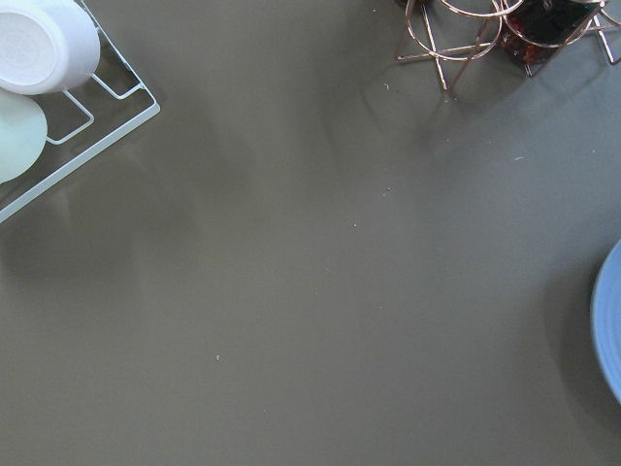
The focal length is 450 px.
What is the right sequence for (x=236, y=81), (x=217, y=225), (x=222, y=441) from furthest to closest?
(x=236, y=81), (x=217, y=225), (x=222, y=441)

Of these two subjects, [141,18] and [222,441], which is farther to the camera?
[141,18]

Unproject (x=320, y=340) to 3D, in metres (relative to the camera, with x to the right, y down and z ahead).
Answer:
(0.009, 0.092, 0.399)

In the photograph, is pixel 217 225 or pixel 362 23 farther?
pixel 362 23

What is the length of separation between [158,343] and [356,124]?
0.896 ft

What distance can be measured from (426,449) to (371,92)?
1.087ft

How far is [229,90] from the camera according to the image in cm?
44.4

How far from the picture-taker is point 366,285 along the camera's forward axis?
1.342 ft

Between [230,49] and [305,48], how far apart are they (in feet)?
0.246

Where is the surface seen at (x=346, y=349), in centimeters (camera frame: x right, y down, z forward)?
(3.2, 10.1, 39.8)

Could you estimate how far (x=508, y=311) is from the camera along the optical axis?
0.407 metres

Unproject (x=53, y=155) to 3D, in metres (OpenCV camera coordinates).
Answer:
(-0.244, -0.076, 0.427)

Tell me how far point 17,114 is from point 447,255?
0.362 meters

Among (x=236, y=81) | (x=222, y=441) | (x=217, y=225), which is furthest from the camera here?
(x=236, y=81)

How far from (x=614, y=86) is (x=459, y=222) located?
0.220 meters

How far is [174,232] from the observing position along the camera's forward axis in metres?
0.416

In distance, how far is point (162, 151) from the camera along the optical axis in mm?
431

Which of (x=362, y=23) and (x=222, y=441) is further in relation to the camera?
(x=362, y=23)

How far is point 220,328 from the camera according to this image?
40.0 centimetres

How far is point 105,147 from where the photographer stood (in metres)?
0.429

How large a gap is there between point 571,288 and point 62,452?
46.8cm

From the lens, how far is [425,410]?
389mm

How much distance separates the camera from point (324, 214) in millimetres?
422
